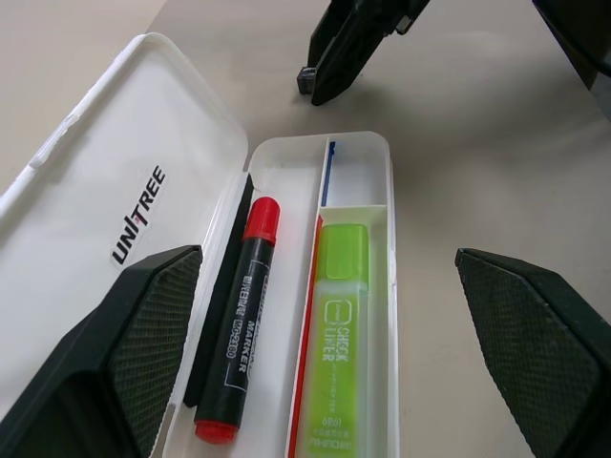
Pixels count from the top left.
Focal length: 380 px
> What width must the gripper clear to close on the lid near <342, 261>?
Around 2.4 centimeters.
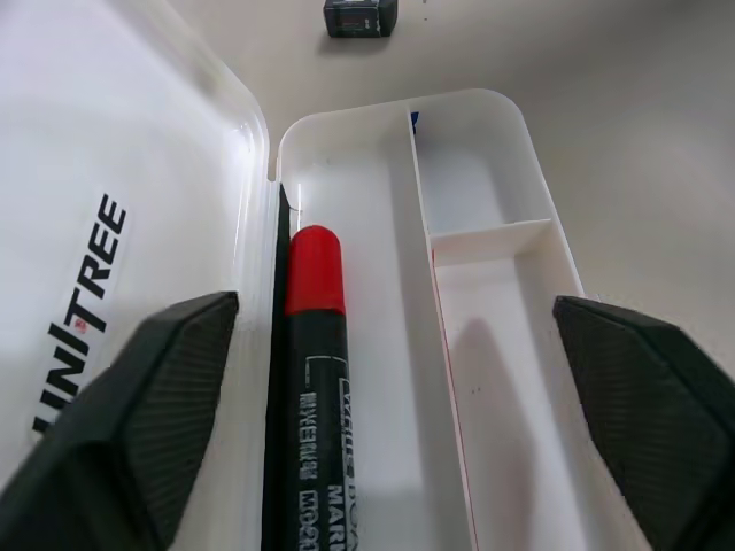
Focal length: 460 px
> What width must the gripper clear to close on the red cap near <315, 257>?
Around 1.6 centimeters.
